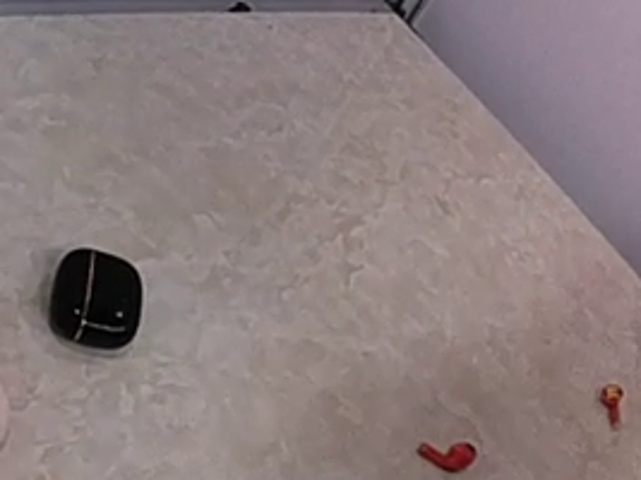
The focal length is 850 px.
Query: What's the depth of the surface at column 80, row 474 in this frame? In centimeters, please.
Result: The surface at column 80, row 474 sits about 35.7 cm away.
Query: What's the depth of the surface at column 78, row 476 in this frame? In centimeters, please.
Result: The surface at column 78, row 476 sits about 35.6 cm away.
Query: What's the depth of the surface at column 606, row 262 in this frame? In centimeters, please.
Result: The surface at column 606, row 262 sits about 72.4 cm away.
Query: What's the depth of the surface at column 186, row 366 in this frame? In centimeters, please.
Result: The surface at column 186, row 366 sits about 42.9 cm away.
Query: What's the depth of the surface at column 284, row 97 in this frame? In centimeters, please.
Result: The surface at column 284, row 97 sits about 64.1 cm away.
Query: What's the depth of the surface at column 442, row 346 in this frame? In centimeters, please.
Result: The surface at column 442, row 346 sits about 53.9 cm away.
